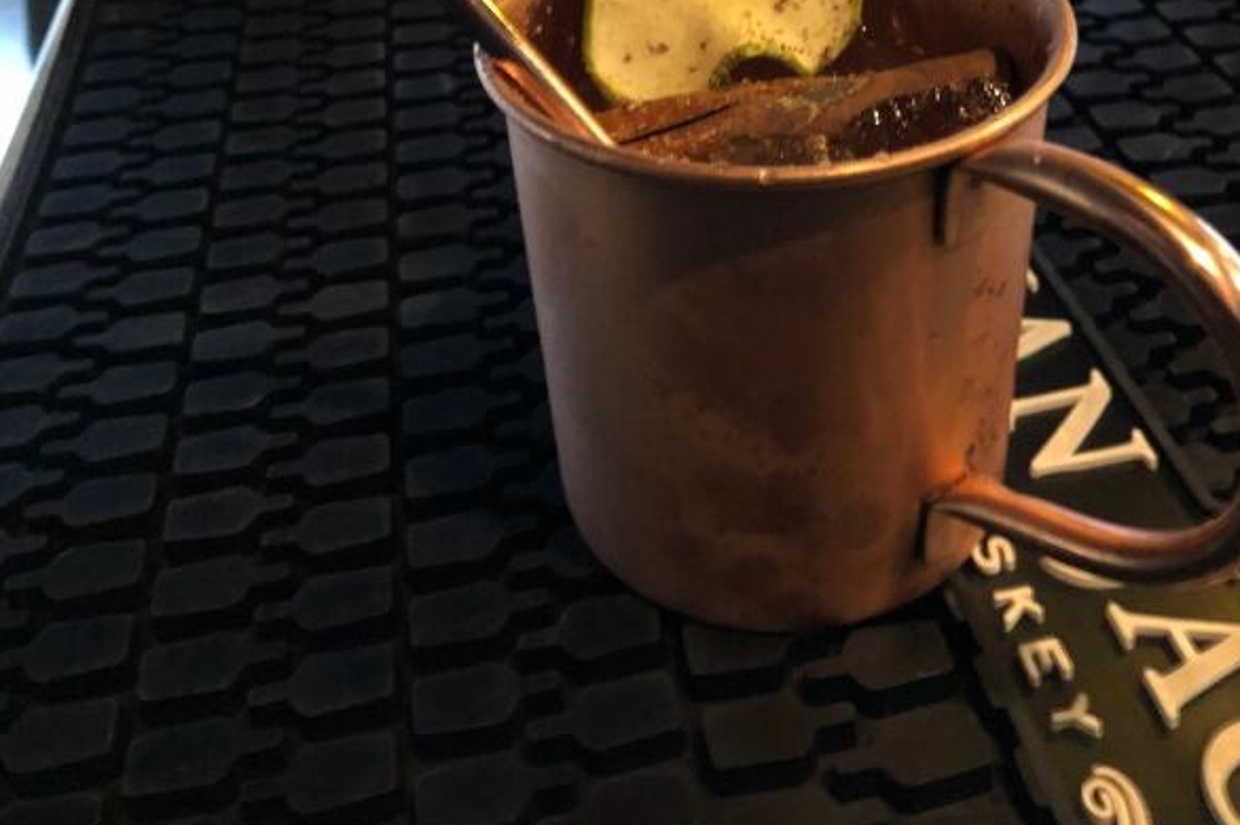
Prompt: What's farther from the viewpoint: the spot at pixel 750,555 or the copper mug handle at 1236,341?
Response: The spot at pixel 750,555

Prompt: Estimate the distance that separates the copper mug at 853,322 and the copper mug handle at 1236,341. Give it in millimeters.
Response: 62 millimeters

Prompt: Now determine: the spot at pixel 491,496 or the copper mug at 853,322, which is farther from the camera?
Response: The spot at pixel 491,496

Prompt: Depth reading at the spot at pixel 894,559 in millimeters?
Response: 380 millimeters

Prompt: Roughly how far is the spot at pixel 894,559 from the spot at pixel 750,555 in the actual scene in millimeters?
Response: 24 millimeters

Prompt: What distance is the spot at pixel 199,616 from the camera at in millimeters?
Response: 390 millimeters

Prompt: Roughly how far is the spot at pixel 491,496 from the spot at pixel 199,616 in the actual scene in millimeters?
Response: 55 millimeters

